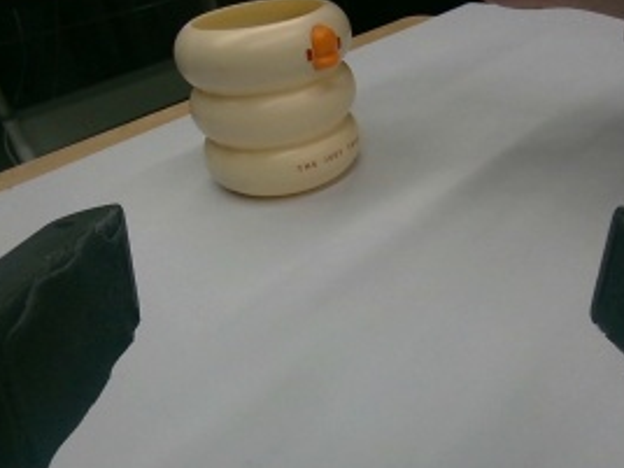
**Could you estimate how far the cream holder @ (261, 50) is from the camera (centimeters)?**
That's 25.6 cm.

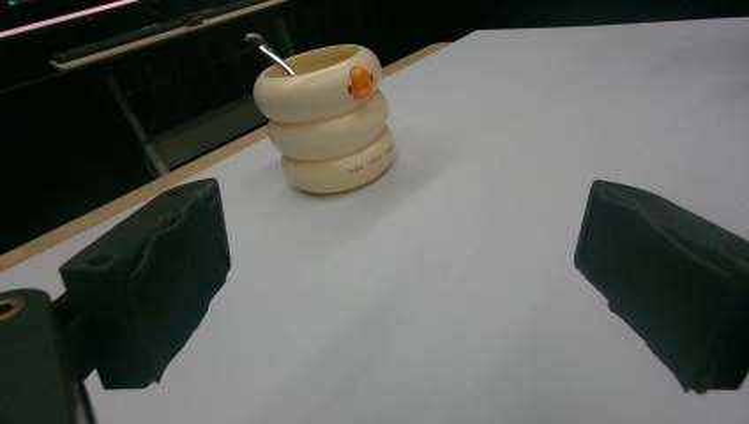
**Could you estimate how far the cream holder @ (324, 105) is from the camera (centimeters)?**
That's 27.0 cm.

